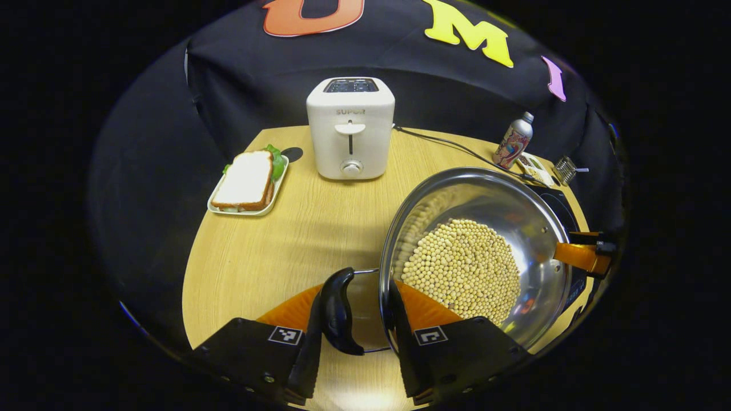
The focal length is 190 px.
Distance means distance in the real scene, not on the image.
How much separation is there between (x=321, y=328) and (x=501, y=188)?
0.242 meters

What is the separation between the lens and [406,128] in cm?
43.8

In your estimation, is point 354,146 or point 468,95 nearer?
point 354,146

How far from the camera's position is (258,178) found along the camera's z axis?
0.250m

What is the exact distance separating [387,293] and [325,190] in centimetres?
21.7

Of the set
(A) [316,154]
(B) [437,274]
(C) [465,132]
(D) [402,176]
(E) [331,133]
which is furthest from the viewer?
(C) [465,132]

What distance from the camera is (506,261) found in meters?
0.182

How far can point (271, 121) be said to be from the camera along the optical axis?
46.2 cm

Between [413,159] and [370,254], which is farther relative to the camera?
[413,159]

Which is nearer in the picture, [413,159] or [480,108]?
[413,159]

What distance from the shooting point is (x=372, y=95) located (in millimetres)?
184

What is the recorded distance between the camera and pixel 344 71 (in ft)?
1.152

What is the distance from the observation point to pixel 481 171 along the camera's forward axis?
174mm

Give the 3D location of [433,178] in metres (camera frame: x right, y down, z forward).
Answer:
(0.068, -0.032, 0.165)

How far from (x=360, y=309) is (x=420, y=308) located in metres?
0.120

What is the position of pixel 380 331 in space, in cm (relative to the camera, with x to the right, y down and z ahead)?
(1.9, 16.3, 16.7)

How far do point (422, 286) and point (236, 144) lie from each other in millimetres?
699

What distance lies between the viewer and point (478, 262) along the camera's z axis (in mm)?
182

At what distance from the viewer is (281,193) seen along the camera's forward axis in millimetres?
281

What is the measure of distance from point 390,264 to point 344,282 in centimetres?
3.7

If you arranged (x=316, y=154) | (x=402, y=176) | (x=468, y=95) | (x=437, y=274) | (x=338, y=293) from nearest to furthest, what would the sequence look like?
(x=338, y=293), (x=437, y=274), (x=316, y=154), (x=402, y=176), (x=468, y=95)

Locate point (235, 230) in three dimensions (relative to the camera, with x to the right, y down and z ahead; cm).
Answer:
(-20.0, 4.0, 23.3)

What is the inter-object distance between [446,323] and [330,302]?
0.074 meters
